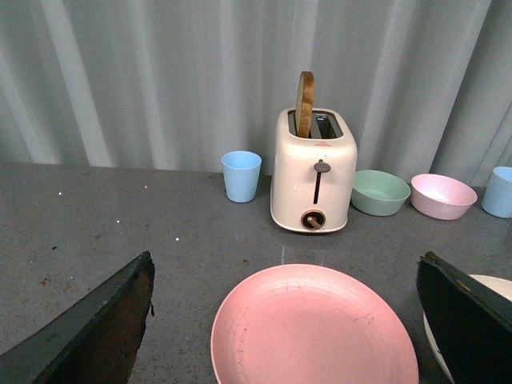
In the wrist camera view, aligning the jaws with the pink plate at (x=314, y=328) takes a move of 2.6 inches to the right and 10.9 inches down.
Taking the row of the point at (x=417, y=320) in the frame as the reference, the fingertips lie above it.
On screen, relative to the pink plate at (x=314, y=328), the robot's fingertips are higher.
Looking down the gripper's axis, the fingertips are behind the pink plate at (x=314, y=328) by 7.4 inches.
